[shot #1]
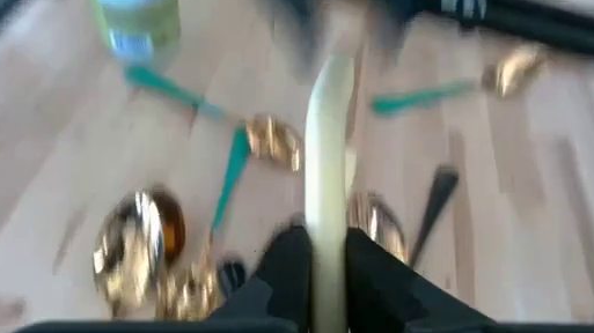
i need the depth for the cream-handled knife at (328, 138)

Somewhere near 9.3 centimeters.

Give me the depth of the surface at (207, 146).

Estimated at 29.2 centimeters.

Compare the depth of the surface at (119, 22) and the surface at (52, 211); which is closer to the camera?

The surface at (52, 211) is nearer the lens.

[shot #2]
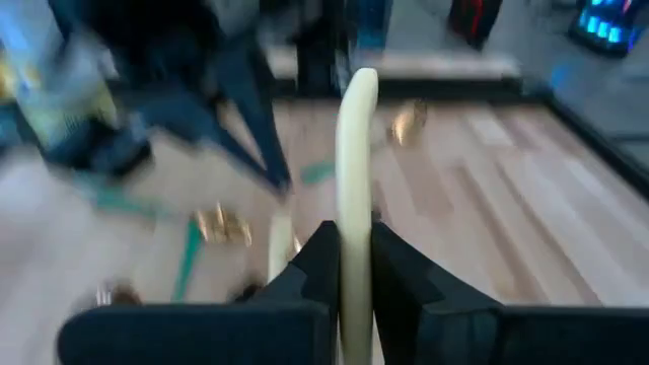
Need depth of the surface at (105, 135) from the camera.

18.5 centimeters, roughly.

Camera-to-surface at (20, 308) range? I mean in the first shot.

Around 21.1 centimeters.

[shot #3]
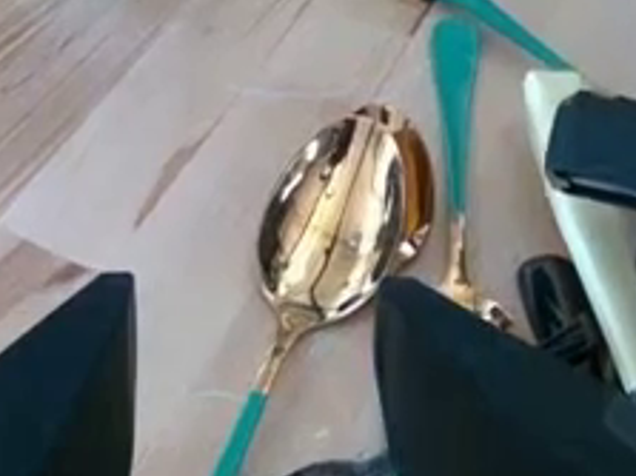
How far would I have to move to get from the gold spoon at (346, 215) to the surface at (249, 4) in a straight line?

It's about 13.3 centimeters.

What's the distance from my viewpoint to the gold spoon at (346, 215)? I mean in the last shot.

Roughly 27.8 centimeters from the viewpoint.

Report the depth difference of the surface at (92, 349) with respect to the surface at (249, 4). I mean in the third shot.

That's about -29.0 centimeters.

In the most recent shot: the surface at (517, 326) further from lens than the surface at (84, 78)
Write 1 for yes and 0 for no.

0

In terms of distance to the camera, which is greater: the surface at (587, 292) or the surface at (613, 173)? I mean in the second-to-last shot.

The surface at (613, 173).

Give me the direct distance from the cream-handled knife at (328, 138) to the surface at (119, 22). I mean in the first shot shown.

roughly 26.5 centimeters

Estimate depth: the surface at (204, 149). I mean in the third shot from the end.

Approximately 29.0 centimeters.

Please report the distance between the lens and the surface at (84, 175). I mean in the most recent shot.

Depth: 31.3 centimeters.

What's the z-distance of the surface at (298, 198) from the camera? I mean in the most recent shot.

It's about 28.2 centimeters away.

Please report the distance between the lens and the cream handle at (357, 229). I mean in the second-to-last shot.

Roughly 9.3 centimeters from the viewpoint.

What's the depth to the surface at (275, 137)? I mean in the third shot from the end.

The depth is 30.1 centimeters.

